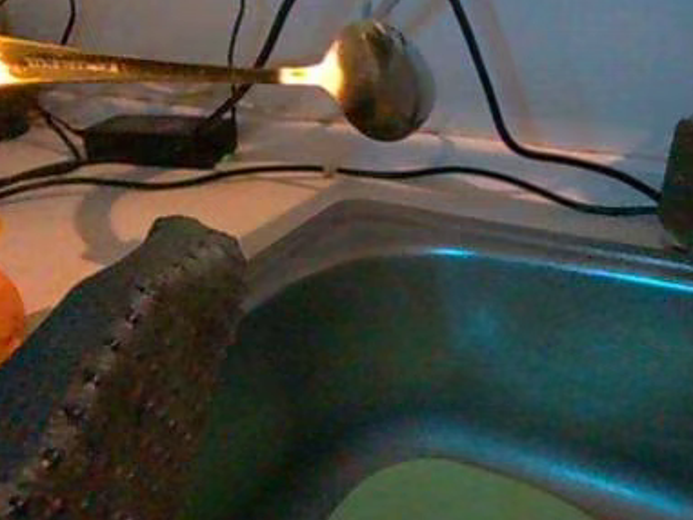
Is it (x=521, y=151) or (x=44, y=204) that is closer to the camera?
(x=521, y=151)

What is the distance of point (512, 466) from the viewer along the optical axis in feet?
1.630

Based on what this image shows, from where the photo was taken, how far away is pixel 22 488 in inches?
2.30

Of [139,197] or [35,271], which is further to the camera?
[139,197]

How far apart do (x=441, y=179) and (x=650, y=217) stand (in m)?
0.163

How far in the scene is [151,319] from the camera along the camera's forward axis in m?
0.076

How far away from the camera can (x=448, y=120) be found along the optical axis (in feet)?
1.803

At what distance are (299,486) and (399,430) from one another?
0.079 m

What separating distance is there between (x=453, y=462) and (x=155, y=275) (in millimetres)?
462

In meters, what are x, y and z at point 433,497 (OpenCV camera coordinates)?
(0.059, 0.155, 0.489)

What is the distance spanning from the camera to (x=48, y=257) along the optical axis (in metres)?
0.514

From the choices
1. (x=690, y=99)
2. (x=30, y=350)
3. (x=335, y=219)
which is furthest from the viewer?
(x=335, y=219)

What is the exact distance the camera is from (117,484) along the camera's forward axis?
0.227ft

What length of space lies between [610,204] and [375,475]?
247mm

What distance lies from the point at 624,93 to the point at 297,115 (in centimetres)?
28.1

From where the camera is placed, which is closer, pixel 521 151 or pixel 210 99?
pixel 521 151

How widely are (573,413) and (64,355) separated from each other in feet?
1.474

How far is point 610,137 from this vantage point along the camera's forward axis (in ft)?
1.589

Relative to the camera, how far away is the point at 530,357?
47.5 centimetres

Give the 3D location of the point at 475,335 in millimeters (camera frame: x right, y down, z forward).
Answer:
(88, 51, 487)

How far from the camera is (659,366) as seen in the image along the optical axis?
16.86 inches

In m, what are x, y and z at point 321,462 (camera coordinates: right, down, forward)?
(-0.015, 0.133, 0.499)

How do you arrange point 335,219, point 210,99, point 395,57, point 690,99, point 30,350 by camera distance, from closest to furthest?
point 30,350
point 395,57
point 690,99
point 335,219
point 210,99
